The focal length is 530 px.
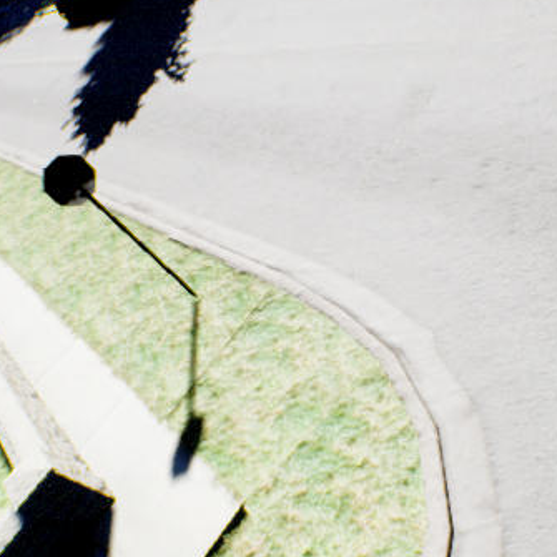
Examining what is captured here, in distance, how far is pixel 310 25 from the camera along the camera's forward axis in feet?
35.0

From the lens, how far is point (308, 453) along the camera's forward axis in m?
4.61

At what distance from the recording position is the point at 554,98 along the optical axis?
5781mm

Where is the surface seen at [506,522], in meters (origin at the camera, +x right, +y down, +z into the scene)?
(1.56, 1.67, 3.54)

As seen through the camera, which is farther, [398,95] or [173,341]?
[398,95]

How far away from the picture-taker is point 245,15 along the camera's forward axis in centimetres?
1310

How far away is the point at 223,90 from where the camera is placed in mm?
10882

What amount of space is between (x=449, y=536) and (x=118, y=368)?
4.54 m

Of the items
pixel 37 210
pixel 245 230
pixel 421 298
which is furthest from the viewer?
pixel 37 210

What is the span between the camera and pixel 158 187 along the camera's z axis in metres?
9.71

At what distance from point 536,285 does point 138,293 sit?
524 cm

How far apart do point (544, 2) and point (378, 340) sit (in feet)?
17.8

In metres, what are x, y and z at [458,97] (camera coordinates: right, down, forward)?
(2.33, -2.33, 6.73)

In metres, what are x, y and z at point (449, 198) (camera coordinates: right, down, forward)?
(1.88, -0.87, 5.69)

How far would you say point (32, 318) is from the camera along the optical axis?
29.1 ft

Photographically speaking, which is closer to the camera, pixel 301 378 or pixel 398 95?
pixel 301 378

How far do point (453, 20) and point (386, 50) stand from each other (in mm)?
1078

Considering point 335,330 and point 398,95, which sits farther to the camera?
point 398,95

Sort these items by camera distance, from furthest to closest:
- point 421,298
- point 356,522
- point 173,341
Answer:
1. point 173,341
2. point 421,298
3. point 356,522

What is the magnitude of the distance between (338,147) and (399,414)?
4316 mm

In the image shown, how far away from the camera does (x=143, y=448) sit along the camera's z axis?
5.71 m

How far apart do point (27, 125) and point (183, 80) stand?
7527 millimetres

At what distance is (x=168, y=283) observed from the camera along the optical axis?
739 cm
